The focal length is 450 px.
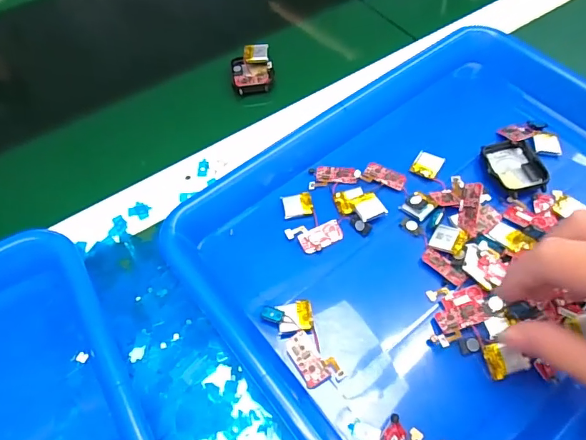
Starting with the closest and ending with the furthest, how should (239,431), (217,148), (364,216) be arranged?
(239,431)
(364,216)
(217,148)

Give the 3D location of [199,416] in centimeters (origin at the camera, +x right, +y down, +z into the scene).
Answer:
(-5.3, 11.1, 25.3)

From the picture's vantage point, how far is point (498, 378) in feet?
0.842

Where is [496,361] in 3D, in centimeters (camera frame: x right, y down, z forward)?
(11.8, 8.2, 25.9)

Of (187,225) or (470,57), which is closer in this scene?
(187,225)

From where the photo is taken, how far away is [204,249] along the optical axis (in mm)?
306

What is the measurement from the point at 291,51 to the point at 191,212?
717mm

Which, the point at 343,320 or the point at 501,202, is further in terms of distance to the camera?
the point at 501,202

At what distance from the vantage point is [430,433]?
24.5cm

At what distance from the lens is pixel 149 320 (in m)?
0.284

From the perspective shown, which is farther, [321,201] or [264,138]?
[264,138]

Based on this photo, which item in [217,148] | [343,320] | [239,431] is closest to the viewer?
[239,431]

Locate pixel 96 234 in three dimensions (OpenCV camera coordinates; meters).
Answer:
(-0.140, 0.010, 0.318)

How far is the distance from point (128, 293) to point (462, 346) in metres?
0.212

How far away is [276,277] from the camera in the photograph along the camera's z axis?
0.294m

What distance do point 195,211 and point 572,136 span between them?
30.9cm

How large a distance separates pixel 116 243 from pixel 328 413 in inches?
7.23

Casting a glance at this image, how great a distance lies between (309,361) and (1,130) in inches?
39.49

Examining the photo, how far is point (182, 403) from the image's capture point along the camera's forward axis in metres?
0.256

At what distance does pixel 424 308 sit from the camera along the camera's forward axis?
279 mm

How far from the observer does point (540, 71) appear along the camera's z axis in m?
0.367

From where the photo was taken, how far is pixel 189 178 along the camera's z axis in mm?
343

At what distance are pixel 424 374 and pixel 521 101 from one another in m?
0.258
